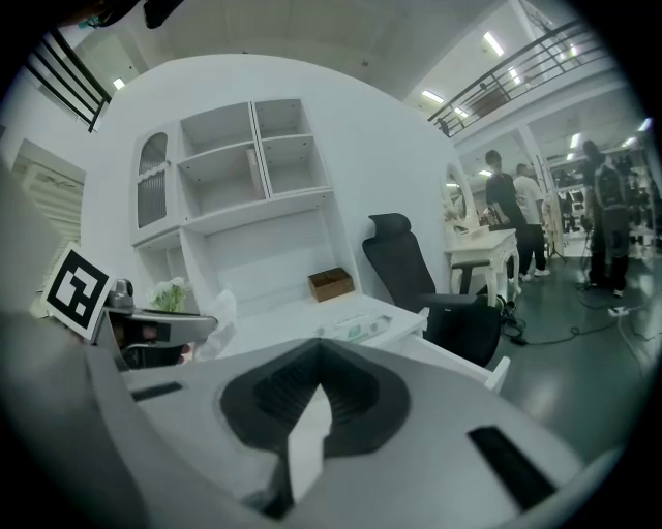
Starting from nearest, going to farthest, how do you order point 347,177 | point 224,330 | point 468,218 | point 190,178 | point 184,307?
point 224,330, point 184,307, point 190,178, point 347,177, point 468,218

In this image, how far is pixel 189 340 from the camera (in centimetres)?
12.7

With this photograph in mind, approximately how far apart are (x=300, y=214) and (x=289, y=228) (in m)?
0.107

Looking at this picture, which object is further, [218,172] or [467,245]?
[467,245]

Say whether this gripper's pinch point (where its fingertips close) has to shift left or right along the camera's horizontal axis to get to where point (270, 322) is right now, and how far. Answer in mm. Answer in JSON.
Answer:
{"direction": "left", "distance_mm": 234}

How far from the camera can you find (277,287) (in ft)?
2.704

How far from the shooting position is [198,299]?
515mm

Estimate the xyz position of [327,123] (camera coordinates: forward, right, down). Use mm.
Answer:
(880, 1, -983)

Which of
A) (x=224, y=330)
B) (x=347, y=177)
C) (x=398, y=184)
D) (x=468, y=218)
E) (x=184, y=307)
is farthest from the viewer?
(x=468, y=218)

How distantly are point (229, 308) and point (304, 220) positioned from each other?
75.5 centimetres

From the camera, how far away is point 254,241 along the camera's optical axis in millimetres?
791

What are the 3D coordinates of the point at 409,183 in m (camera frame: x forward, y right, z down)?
(1.079, 0.649, -0.636)

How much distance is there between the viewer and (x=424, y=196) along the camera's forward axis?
1.132 meters

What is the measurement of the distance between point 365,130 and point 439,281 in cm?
136.9

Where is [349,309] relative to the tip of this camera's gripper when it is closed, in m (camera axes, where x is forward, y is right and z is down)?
(0.463, 0.089, 0.120)

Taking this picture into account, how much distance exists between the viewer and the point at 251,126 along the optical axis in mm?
557

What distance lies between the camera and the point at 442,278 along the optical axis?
1.191 meters

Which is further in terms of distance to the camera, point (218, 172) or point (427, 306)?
point (218, 172)

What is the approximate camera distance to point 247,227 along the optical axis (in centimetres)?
77.9

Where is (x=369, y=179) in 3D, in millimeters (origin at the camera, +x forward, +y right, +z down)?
(966, 288, -571)

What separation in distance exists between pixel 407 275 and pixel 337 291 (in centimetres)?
46.0

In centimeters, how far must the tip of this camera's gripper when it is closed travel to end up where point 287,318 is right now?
57.4

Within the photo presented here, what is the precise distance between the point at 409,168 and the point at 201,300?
161.1cm

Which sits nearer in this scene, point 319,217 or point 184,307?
point 184,307

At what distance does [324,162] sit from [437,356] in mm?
824

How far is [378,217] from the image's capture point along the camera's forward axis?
89.1 centimetres

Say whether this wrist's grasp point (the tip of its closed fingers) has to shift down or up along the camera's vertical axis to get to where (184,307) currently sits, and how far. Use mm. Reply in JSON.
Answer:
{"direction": "down", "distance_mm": 116}
